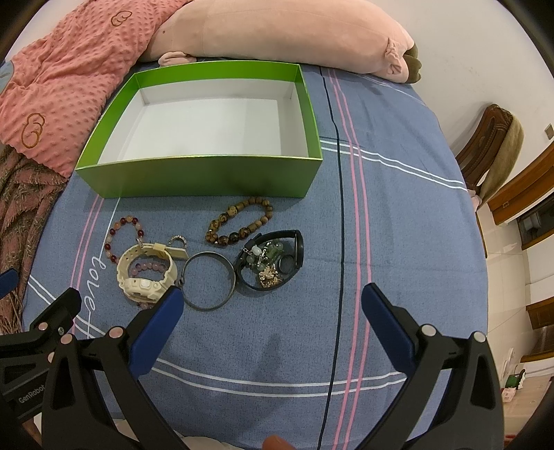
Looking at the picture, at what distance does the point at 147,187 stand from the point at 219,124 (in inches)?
5.67

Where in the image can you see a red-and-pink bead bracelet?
[123,237]

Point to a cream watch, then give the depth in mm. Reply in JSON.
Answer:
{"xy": [145, 273], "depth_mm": 201}

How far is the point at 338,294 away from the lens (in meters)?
0.217

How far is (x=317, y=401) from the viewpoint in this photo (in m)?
0.168

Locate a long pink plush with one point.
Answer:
(277, 31)

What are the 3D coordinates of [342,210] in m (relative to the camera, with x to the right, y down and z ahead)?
(0.085, -0.019, 0.255)

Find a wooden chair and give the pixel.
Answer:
(491,145)

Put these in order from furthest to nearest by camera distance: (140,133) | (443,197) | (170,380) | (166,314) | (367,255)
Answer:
(443,197) > (140,133) > (367,255) > (170,380) > (166,314)

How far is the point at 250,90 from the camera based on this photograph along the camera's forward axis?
30.2cm

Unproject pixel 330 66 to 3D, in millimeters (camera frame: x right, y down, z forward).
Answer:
(134, -373, 381)

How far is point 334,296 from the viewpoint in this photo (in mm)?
215

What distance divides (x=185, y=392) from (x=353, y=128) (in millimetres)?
439

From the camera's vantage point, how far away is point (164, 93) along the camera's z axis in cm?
28.3

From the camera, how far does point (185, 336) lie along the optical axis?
0.599ft

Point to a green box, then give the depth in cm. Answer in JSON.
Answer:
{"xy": [194, 176], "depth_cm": 20.3}

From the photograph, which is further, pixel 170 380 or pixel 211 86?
pixel 211 86

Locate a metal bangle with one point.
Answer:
[207,280]

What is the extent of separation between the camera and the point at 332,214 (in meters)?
0.252

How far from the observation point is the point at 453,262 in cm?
24.7

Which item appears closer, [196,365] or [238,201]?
[196,365]

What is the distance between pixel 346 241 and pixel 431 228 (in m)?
0.161

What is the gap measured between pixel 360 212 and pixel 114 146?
359 millimetres
